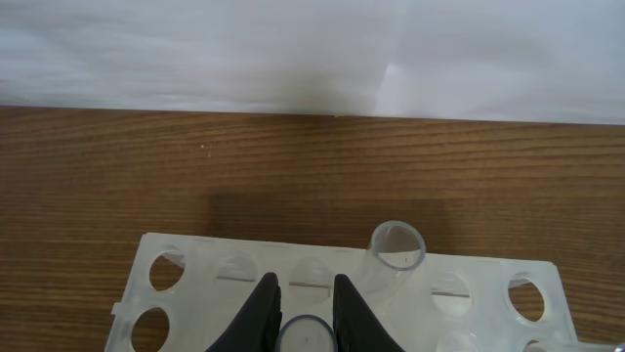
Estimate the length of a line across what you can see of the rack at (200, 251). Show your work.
Real size ≈ 18.2 cm
Opposite edges: (124, 292), (562, 292)
Apparent size = 562 − 124 = 438 px
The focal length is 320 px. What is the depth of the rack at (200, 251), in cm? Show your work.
Depth = focal length × real size / apparent size = 320 × 18.2 / 438 = 13.3 cm
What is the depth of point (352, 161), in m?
0.264
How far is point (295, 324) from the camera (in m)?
0.086
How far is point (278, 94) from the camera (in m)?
0.269
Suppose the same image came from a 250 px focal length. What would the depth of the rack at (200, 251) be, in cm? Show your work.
Depth = focal length × real size / apparent size = 250 × 18.2 / 438 = 10.4 cm
